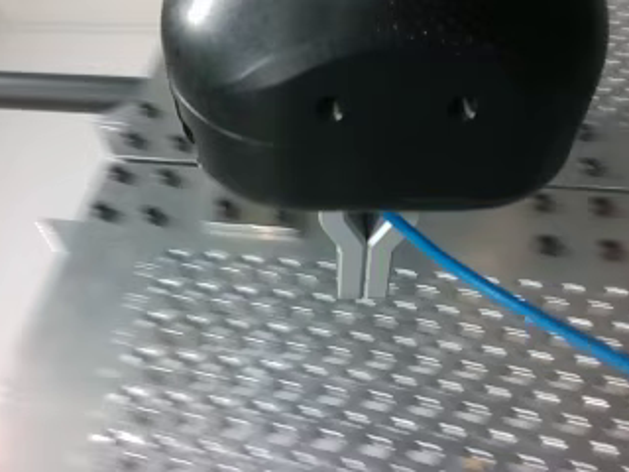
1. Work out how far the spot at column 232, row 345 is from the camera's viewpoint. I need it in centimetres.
28.0 centimetres
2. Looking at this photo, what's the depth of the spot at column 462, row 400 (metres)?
0.256 metres
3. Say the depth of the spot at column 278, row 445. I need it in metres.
0.248 metres
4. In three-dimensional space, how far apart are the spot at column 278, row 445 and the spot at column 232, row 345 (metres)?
0.054 metres
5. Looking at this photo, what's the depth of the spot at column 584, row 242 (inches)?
12.0 inches
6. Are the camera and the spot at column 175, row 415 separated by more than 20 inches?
No
